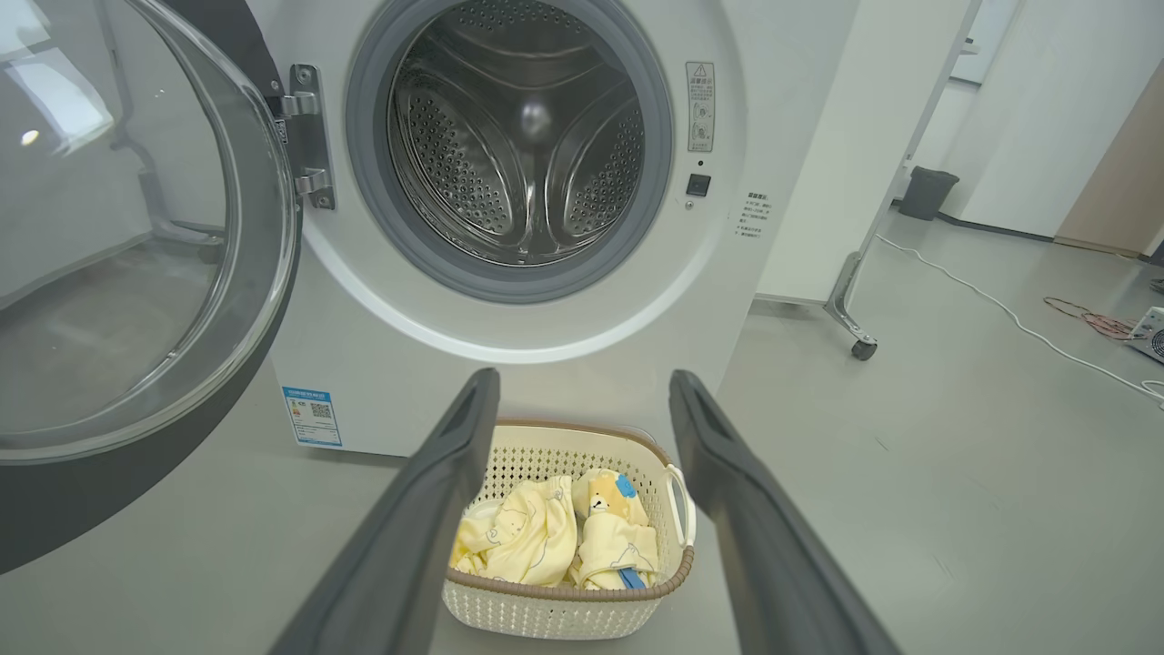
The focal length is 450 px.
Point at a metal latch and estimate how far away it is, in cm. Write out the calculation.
Position in the image: (301, 112)
Edges: (293, 64), (312, 206)
Span in the image = sqrt((312 - 293)**2 + (206 - 64)**2) = 143 px
Real span ~ 13.7 cm
Distance = focal length * real span / span in the image = 450 * 13.7 / 143 = 43.1 cm
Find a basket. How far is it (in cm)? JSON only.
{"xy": [539, 451], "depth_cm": 62.1}
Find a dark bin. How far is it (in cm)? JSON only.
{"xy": [931, 183], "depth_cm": 269.4}
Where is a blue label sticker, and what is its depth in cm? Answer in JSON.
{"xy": [309, 403], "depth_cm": 60.9}
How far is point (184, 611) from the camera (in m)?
0.47
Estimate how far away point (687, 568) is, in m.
0.44
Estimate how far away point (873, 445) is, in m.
0.88
